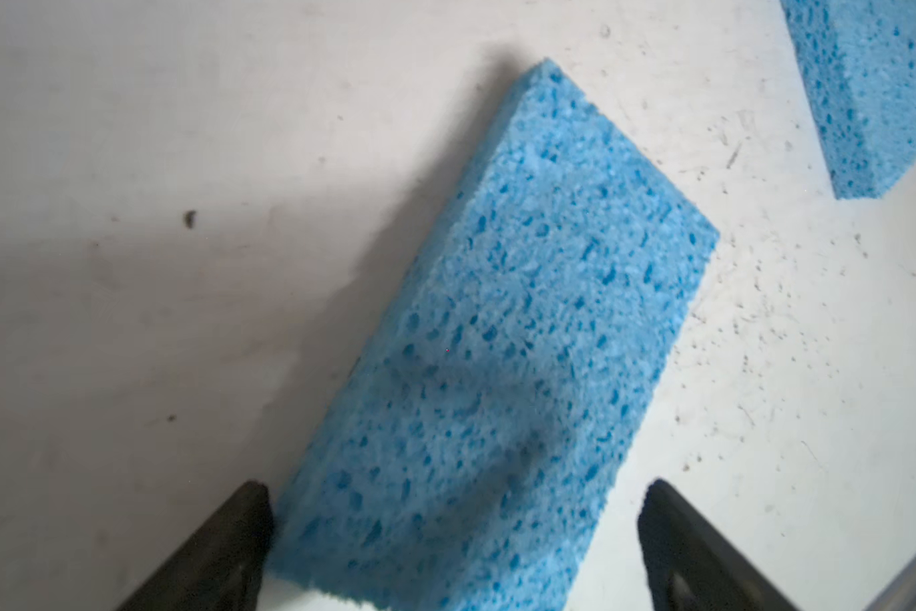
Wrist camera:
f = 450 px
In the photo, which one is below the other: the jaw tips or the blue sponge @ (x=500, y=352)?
The jaw tips appear below the blue sponge @ (x=500, y=352) in the photo.
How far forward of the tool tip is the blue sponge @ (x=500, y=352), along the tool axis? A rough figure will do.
Estimated 2 cm.
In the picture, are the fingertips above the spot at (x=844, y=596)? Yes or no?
Yes.
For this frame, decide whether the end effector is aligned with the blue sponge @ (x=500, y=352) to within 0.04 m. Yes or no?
yes
